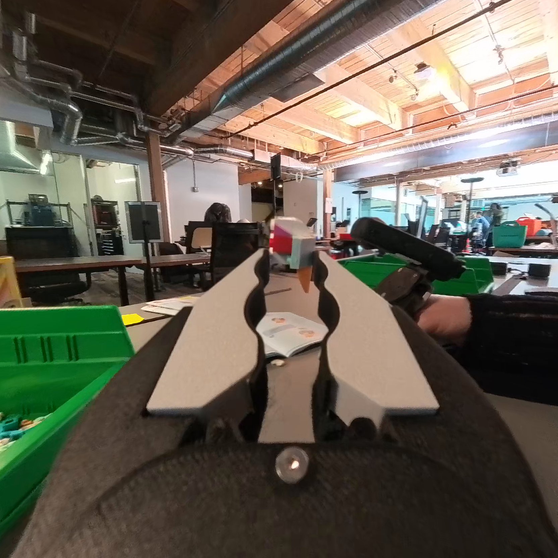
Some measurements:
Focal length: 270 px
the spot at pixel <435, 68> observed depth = 3.6 m
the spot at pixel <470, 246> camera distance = 4.2 m
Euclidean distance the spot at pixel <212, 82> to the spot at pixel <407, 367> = 5.3 m
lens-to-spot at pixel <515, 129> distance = 4.6 m
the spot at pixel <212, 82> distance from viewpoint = 4.3 m
